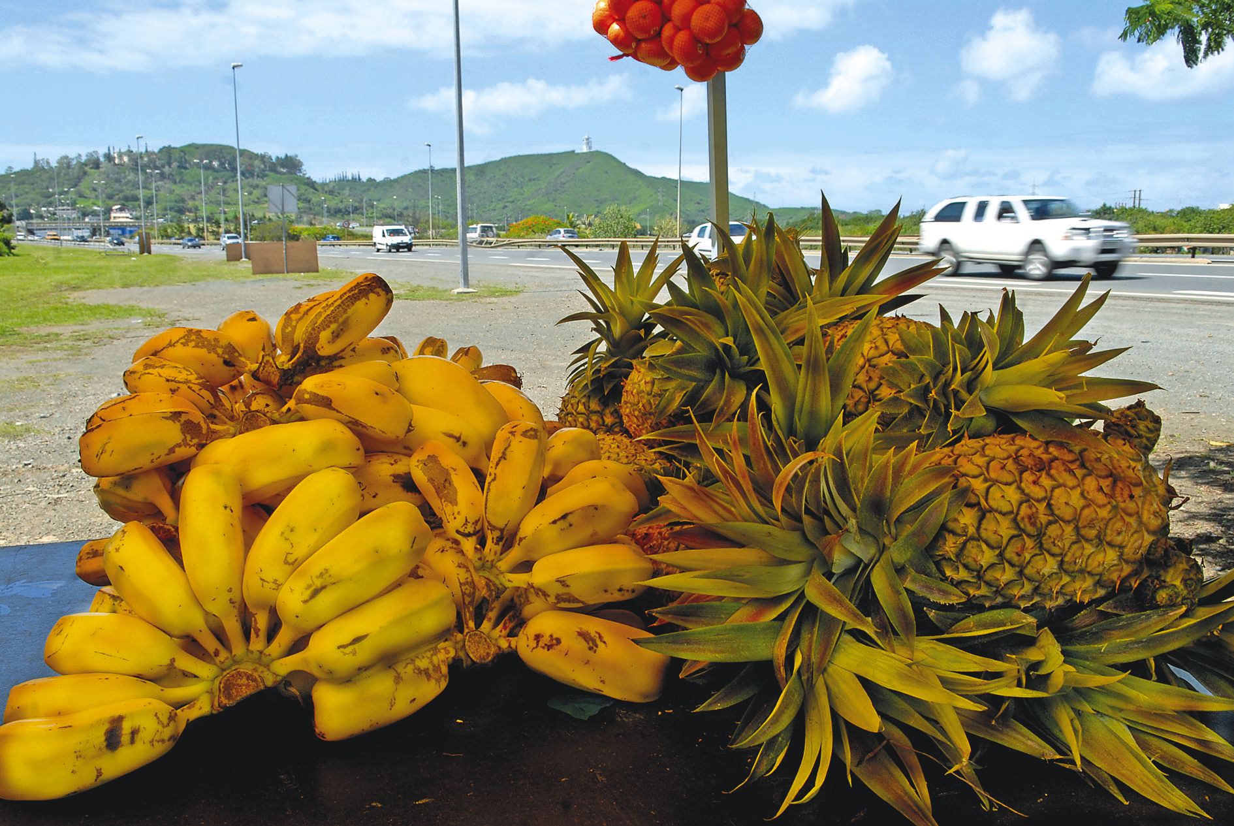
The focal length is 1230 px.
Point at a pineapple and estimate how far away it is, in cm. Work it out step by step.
Pixel: (612, 339)
Opposite edges: (585, 428), (651, 245)
Size in pixels = sqrt((651 - 585)^2 + (428 - 245)^2) = 195 px
Actual size ≈ 29.0 cm
Distance from the camera = focal length * actual size / size in pixels = 1230 * 29.0 / 195 = 182.9 cm
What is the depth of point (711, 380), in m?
1.56
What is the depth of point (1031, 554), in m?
1.23
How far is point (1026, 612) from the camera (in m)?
1.25
